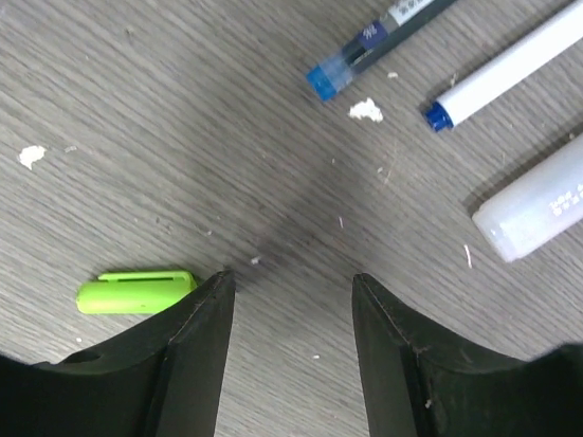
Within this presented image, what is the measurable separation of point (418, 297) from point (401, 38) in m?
0.091

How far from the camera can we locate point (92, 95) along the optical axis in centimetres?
12.7

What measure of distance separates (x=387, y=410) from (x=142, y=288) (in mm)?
91

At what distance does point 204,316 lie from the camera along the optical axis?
10.2 centimetres

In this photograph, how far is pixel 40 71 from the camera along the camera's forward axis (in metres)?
0.124

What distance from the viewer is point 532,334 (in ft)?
0.532

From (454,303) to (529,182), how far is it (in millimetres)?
53

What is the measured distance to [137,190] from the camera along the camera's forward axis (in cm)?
13.8

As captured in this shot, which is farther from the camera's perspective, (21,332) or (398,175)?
(21,332)

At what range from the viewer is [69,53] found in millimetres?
122

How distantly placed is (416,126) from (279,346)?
9.6 cm

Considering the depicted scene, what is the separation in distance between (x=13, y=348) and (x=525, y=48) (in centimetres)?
20.6

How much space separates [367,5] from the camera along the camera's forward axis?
0.388ft

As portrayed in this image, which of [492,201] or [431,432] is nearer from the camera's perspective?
[431,432]

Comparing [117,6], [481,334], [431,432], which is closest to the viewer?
[431,432]

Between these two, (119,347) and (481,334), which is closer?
(119,347)

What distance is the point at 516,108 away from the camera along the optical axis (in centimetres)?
12.9

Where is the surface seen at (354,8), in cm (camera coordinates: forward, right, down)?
(11.8, 1.8, -5.9)

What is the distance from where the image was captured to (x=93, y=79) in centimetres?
12.5

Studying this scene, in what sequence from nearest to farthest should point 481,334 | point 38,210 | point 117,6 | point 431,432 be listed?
point 431,432 < point 117,6 < point 38,210 < point 481,334

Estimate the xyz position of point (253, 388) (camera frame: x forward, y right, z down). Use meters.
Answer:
(0.171, -0.016, 0.071)

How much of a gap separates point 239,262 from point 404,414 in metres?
0.086

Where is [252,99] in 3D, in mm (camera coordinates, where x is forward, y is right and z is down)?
(128, -12, -36)
